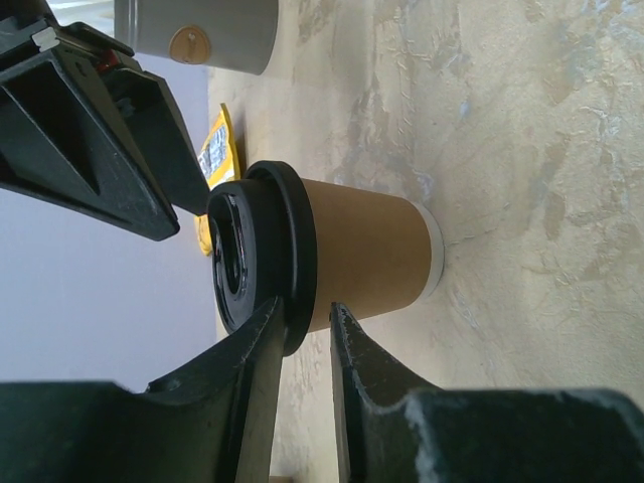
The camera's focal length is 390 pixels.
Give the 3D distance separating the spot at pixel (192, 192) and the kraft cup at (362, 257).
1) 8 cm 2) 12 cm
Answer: 2
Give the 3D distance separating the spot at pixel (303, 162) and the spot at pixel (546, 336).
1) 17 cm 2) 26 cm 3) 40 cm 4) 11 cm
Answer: 2
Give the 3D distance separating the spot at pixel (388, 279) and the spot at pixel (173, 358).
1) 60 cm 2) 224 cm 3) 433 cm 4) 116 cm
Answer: 1
